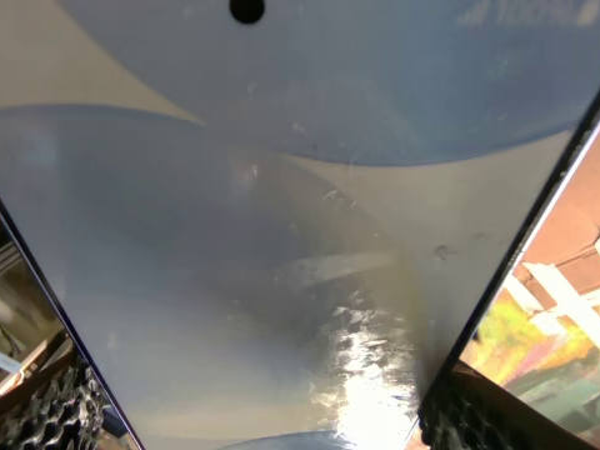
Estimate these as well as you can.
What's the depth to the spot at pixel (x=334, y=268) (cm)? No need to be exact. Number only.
6

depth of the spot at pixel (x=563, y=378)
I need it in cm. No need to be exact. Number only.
113

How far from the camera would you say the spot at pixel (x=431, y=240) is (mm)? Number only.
63

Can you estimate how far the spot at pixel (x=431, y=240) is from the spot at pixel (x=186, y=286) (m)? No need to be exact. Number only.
0.04

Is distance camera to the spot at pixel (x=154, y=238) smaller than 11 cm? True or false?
true

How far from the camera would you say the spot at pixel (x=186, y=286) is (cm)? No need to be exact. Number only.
7

